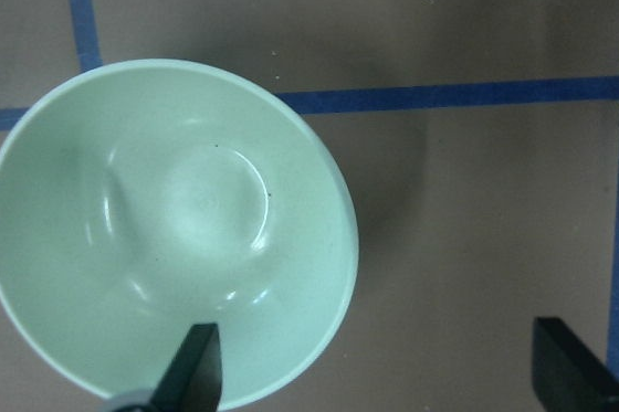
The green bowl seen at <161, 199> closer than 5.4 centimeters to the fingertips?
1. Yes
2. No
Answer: 2
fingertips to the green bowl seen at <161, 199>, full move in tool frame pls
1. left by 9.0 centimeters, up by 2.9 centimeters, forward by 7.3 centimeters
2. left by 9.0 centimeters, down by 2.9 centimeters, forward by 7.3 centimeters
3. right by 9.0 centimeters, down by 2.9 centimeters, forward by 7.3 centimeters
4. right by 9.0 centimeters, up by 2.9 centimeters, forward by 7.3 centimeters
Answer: 1
